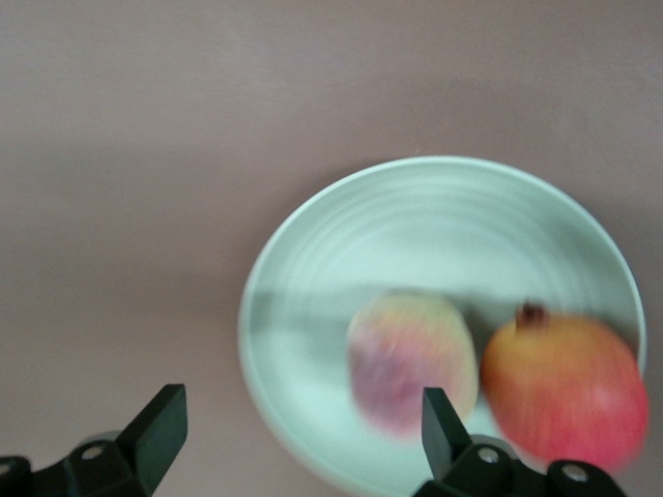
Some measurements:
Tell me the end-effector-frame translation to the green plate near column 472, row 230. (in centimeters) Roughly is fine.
Using the gripper's own axes, the move from the fingertips to the green plate near column 472, row 230 is 9cm to the right, 6cm up and 8cm forward.

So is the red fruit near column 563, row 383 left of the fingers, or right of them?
The side of the gripper that the red fruit near column 563, row 383 is on is the right.

